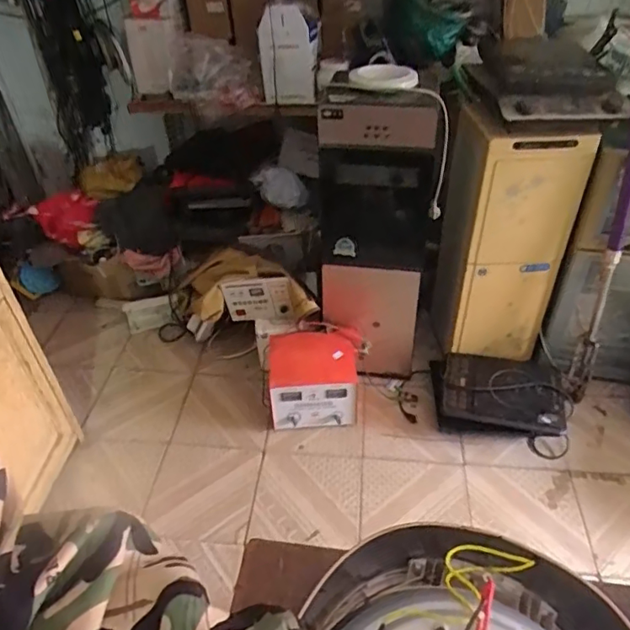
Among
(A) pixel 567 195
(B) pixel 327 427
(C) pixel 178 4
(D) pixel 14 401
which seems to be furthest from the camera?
(B) pixel 327 427

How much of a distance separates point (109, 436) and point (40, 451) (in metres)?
0.30

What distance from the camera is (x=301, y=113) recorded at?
139.3 centimetres

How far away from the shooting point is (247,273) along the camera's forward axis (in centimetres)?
151.4

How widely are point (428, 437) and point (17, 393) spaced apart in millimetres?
1085

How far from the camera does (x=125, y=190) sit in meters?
1.59

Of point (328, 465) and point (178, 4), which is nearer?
point (178, 4)

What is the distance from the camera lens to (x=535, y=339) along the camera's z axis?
168.8 centimetres

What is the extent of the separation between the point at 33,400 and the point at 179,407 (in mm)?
419

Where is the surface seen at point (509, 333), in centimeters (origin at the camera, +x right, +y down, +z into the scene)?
(59.7, 5.8, 166.7)

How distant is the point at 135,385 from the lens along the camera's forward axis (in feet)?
5.77

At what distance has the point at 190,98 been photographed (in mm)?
1306

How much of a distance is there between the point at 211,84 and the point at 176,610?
117.9cm

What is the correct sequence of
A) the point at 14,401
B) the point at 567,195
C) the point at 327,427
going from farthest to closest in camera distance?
the point at 327,427 > the point at 567,195 > the point at 14,401

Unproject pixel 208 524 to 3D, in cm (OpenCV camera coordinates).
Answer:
(-27.9, 54.8, 142.1)

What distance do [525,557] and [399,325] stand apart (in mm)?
1182

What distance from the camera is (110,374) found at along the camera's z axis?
173.4 centimetres

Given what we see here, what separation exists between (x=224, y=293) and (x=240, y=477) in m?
0.52

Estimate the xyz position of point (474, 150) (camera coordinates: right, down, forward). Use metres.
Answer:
(0.520, -0.536, 1.766)

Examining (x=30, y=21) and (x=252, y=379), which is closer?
(x=30, y=21)

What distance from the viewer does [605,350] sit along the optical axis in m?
1.72

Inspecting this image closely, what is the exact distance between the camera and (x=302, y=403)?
151.9 centimetres
